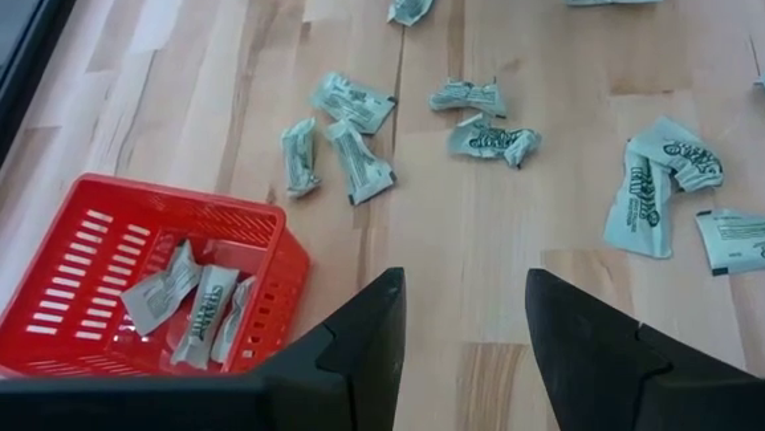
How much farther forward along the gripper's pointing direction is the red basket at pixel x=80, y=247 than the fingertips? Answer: approximately 13.5 cm
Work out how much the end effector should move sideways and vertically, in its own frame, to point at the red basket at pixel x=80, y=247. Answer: 22.0 cm left, 5.2 cm down
